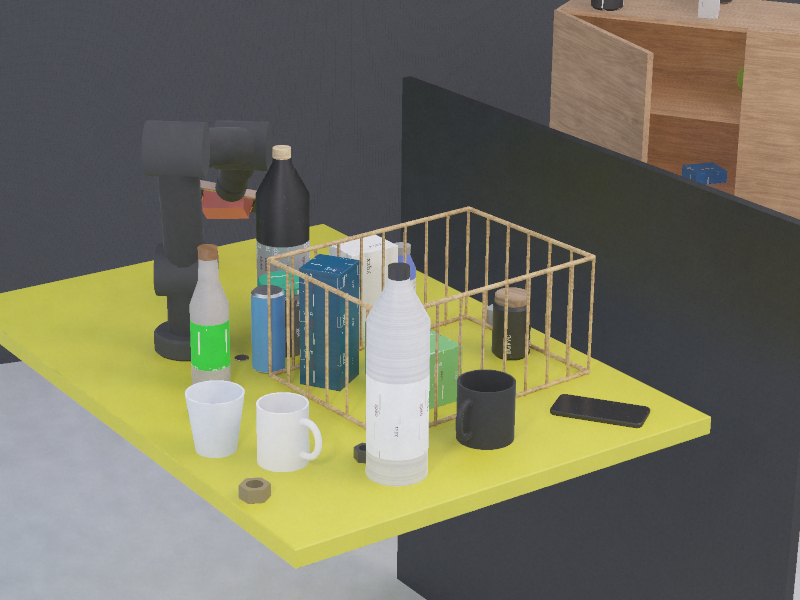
What's the range from the camera to the point at [454, 142]?
[1] 1.88 m
[2] 3.66 m
-> 2
How far is the mug near [285, 432] away from the phone near [600, 411]?
[1] 1.06 m
[2] 2.20 m
[3] 0.51 m
[4] 4.57 m
-> 3
What's the camera's distance to the box near [348, 284]?
[1] 7.69 m
[2] 2.96 m
[3] 12.40 m
[4] 4.77 m
-> 2
Is the separation between the point at [133, 256] and the camera under 4 m?
[1] No
[2] Yes
-> 1
From where this photo was taken, how far away is the mug near [285, 432]?
[1] 2.71 m
[2] 3.99 m
[3] 5.87 m
[4] 8.63 m
-> 1
Compare the point at [709, 38] with the point at [233, 264]: which one is closer to the camera?
[1] the point at [709, 38]
[2] the point at [233, 264]
-> 2
Depth of the bottle near [209, 321] from the viewer?
[1] 2.94 m
[2] 1.60 m
-> 1
